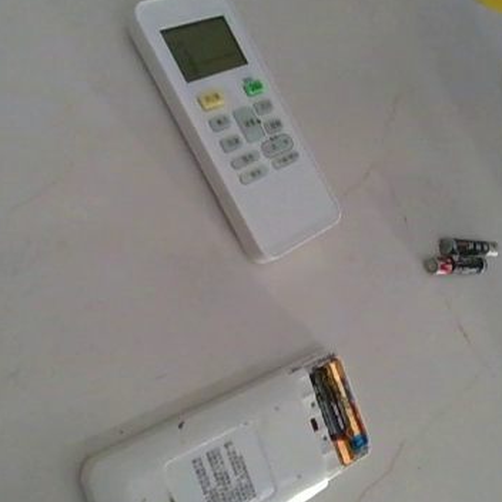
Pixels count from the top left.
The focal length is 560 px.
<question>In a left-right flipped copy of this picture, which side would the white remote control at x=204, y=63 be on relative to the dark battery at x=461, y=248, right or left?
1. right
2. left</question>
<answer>1. right</answer>
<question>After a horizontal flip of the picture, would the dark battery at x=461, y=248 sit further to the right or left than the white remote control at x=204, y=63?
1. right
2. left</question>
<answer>2. left</answer>
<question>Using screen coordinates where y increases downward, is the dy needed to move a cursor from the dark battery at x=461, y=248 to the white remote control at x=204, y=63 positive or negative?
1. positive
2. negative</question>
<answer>2. negative</answer>
